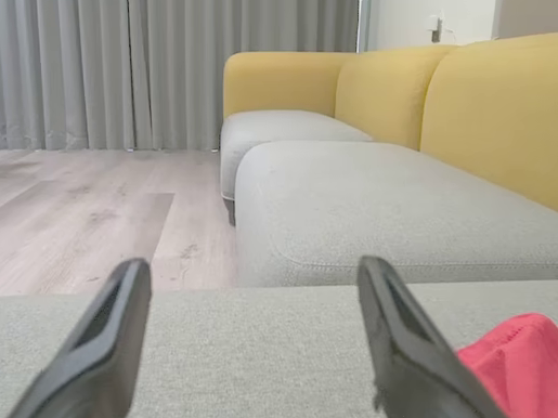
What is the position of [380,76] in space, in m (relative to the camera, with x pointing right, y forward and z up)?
(0.403, 2.161, 0.528)

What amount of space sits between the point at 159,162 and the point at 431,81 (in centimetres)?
193.3

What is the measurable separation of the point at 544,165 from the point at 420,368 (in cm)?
115.3

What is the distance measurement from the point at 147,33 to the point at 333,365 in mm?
3579

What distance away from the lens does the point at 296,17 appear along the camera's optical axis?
12.088 feet

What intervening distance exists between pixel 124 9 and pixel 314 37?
1300 millimetres

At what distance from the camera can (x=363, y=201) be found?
904 millimetres

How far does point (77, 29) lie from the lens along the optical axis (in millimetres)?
3511

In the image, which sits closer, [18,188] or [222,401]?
[222,401]

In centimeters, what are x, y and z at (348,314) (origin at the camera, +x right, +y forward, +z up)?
(5.9, 45.6, -9.1)

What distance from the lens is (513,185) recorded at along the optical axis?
121.3 cm

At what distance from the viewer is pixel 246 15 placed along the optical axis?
3.638 m

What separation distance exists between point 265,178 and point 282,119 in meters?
1.232

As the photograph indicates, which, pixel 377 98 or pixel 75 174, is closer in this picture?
pixel 377 98

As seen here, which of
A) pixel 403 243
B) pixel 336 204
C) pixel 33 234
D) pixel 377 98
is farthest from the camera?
pixel 377 98

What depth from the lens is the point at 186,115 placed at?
3.730 meters

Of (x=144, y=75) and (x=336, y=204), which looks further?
(x=144, y=75)

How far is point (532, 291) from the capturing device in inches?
20.55

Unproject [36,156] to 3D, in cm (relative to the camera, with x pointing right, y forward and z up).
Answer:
(-156.9, 335.4, 34.0)

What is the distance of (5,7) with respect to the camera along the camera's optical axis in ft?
11.231

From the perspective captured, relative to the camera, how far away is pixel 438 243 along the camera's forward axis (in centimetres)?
76.5

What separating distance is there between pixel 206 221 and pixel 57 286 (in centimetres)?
73.7

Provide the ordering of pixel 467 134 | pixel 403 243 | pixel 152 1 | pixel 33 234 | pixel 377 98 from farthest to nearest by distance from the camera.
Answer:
pixel 152 1, pixel 377 98, pixel 33 234, pixel 467 134, pixel 403 243
